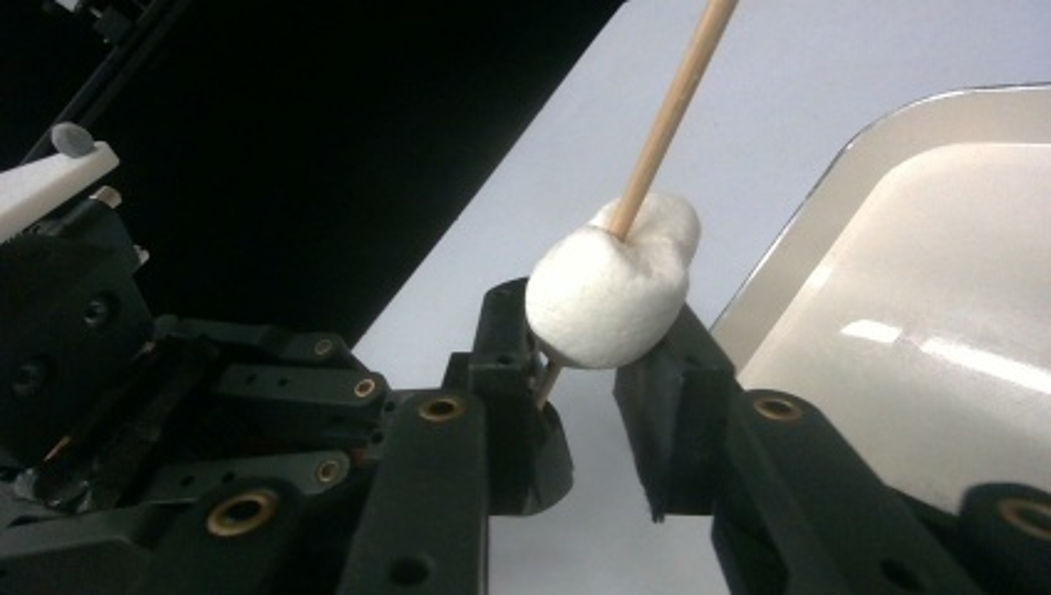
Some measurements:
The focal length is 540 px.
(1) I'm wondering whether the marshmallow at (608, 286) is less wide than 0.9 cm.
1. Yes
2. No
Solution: 2
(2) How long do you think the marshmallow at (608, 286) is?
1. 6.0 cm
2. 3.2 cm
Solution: 2
